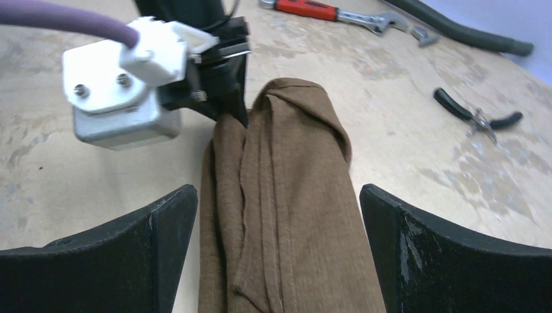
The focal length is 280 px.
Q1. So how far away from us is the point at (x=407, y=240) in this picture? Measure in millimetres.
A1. 96 mm.

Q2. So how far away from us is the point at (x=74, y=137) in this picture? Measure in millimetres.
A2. 264 mm.

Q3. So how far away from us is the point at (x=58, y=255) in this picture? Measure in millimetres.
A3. 58 mm.

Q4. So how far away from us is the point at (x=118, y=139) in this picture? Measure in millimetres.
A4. 129 mm.

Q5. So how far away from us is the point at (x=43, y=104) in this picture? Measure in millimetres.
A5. 283 mm.

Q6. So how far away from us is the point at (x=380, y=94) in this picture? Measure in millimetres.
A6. 366 mm.

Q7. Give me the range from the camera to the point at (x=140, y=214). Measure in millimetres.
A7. 100 mm.

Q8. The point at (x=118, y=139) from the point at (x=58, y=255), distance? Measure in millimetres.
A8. 82 mm.

